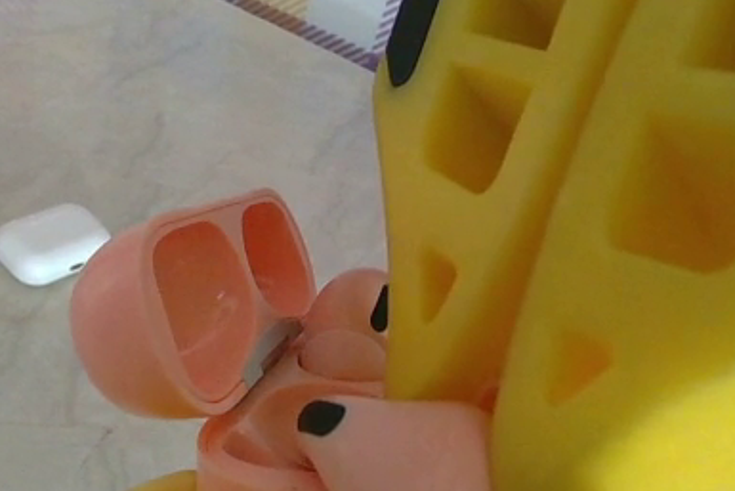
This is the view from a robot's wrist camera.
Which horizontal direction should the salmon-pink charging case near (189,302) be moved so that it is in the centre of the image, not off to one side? right
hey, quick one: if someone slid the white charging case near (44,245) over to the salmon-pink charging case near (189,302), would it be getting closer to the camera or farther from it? closer
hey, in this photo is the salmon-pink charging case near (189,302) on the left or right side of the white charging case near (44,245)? right
